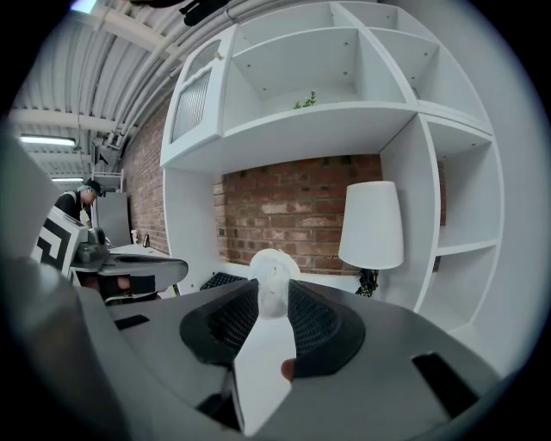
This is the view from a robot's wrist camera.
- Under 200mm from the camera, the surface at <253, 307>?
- Yes
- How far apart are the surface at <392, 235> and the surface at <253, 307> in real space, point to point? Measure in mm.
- It's about 270mm.
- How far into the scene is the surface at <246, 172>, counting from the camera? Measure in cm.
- 58.9cm.
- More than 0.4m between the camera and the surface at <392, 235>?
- No
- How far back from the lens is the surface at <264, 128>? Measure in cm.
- 24.0cm.
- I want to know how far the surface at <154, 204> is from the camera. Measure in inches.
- Roughly 39.5in from the viewpoint.
